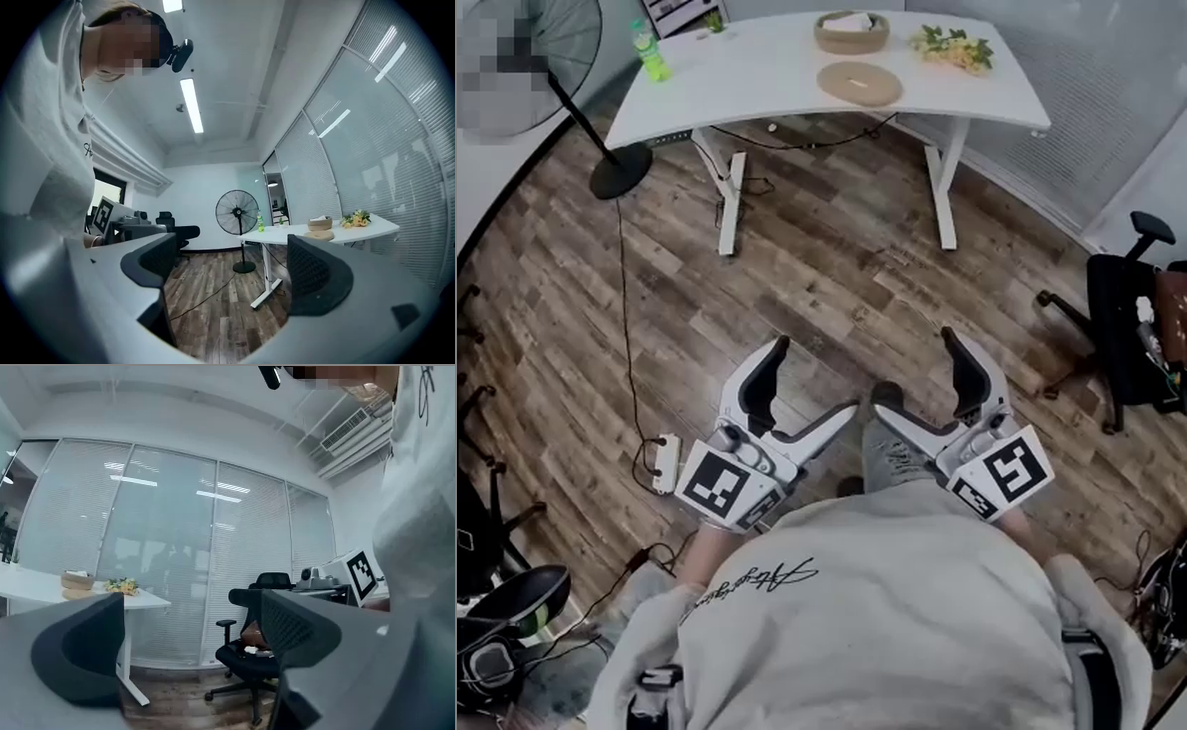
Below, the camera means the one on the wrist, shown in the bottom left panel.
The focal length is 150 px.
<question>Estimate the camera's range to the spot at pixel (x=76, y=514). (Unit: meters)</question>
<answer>1.01 m</answer>
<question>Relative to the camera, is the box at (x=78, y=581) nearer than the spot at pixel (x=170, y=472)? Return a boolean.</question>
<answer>true</answer>
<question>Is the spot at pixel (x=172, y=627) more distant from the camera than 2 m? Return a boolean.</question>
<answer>false</answer>
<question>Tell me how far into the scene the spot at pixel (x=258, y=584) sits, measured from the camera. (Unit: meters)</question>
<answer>1.55 m</answer>
